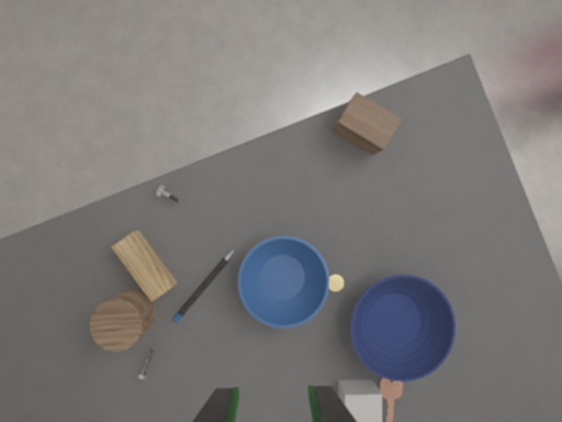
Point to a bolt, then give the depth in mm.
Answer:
(166, 193), 466 mm

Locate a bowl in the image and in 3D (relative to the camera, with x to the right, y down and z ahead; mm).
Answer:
(283, 281), at (3, 83, 477)

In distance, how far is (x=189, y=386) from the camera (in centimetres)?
47.5

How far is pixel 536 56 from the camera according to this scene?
137.9 centimetres

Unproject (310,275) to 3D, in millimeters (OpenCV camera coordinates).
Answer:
(34, 74, 474)

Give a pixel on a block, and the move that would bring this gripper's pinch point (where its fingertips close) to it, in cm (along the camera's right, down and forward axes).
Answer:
[144, 265], offset (-14.8, -1.5, 28.3)

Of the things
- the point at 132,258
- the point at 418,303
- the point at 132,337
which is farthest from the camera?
the point at 418,303

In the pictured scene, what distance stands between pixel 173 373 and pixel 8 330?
19.4 centimetres

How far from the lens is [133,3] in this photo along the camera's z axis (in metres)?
1.318

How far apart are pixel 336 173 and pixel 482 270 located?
0.696 feet

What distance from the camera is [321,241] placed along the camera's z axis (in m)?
0.484

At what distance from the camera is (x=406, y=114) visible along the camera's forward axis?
1.609 feet

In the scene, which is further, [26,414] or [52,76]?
[52,76]

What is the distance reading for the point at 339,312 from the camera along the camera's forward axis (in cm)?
48.4

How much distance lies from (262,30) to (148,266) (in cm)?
110.2

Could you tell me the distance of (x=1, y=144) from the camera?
1294 mm

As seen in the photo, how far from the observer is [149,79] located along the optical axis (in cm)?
131.8

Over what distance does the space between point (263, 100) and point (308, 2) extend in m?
0.356

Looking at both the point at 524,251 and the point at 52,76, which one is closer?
the point at 524,251

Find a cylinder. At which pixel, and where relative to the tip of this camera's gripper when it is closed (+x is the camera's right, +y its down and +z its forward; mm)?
(122, 320), offset (-159, 37, 250)

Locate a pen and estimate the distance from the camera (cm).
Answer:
[201,288], 46.9 cm

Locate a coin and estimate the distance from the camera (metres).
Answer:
(336, 282), 0.482 metres

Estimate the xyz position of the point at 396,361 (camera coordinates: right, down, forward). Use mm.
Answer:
(134, 173, 473)
